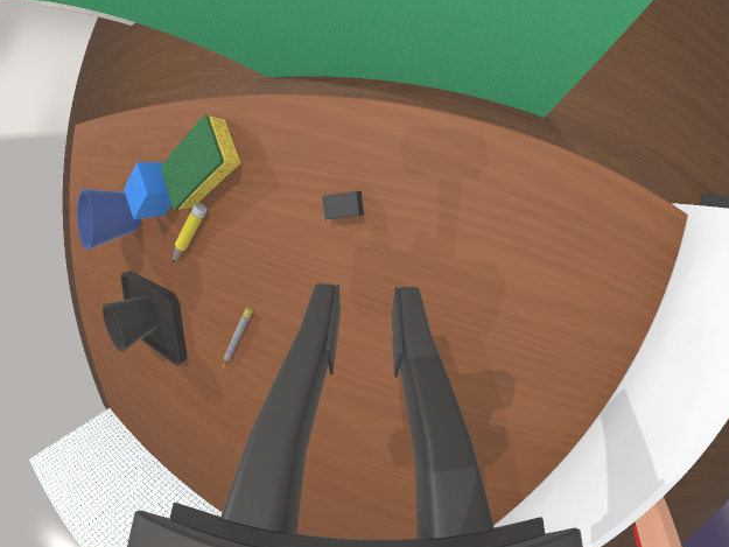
> Find the distance between the sponge located at (200, 162) and the camera. I need it in m.
The distance between the lens and the sponge located at (200, 162) is 0.245 meters.
> Any idea how far the cup located at (130, 320) is from the pen located at (237, 335)? I need it in m.
Going straight from the cup located at (130, 320) to the pen located at (237, 335) covers 0.195 meters.
> Estimate the distance from the camera to the block located at (343, 205). I need it in m.
Seen from the camera, the block located at (343, 205) lies at a depth of 0.229 meters.
> Tell me the distance from the camera to the tray located at (165, 325). I need it in m.
Looking through the camera, the tray located at (165, 325) is about 0.379 meters away.
> does point (542, 207) exceed 0.1 meters in distance from the camera
Yep.
> is the pen located at (237, 335) more distant from the lens than point (97, 148)
Nope.
